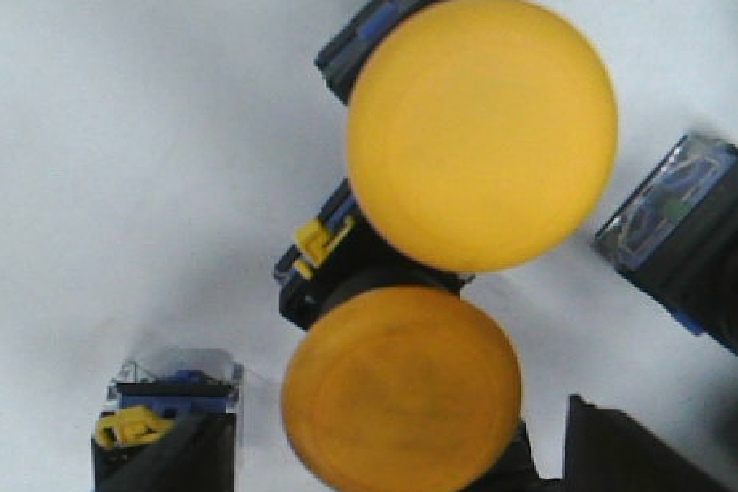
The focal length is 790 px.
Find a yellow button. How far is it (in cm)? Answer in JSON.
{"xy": [483, 124], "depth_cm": 10.8}
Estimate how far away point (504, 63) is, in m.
0.105
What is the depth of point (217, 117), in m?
0.178
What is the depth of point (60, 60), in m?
0.170
